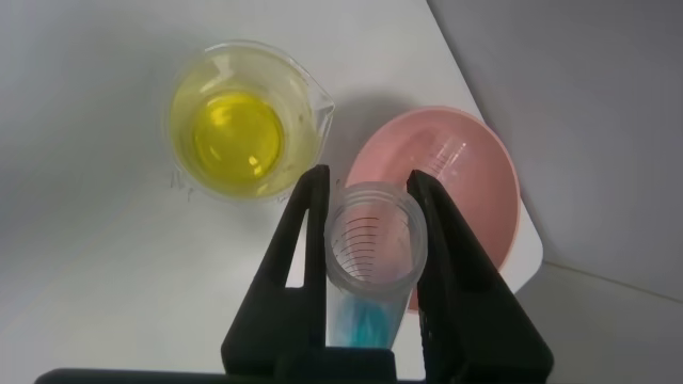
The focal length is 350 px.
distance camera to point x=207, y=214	0.265 m
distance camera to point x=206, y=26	0.256 m
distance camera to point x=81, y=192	0.237 m
